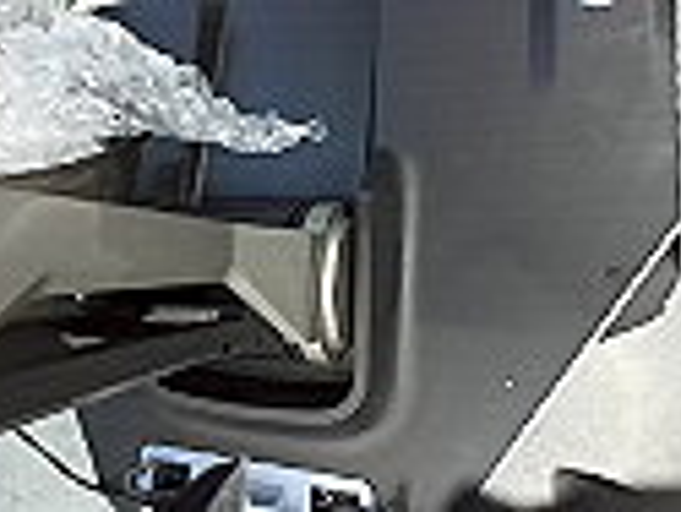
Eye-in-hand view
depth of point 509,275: 14.4 inches.
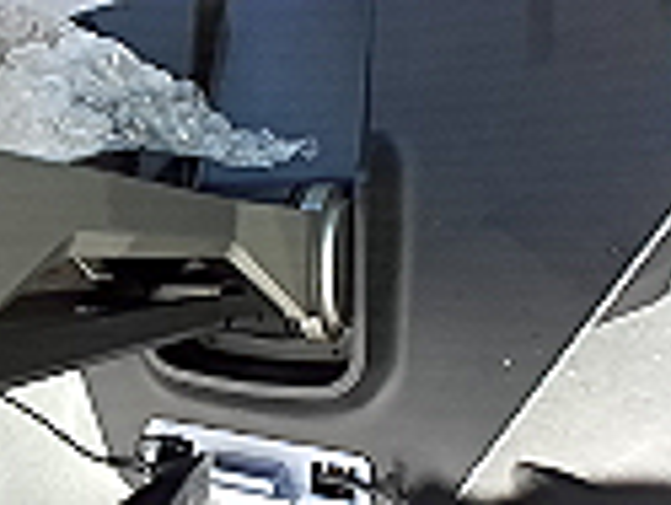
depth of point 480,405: 15.2 inches.
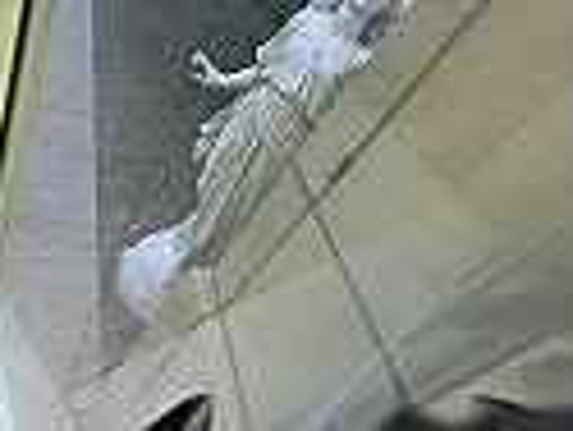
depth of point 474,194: 8.4 inches.
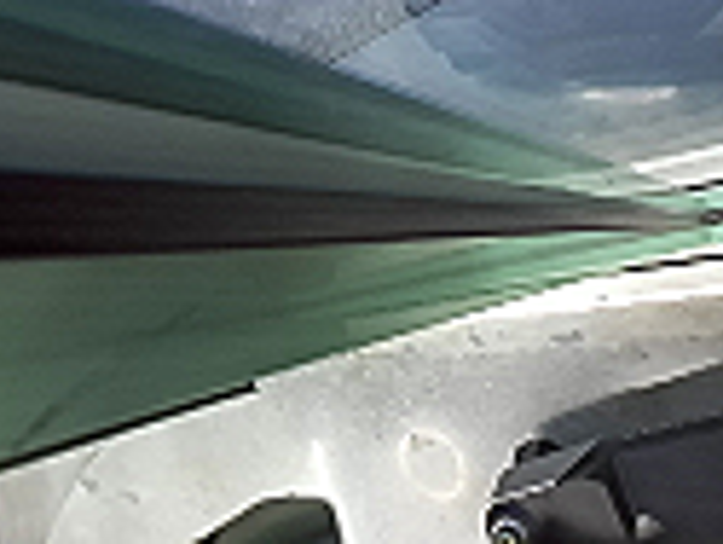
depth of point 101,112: 5.0 inches.
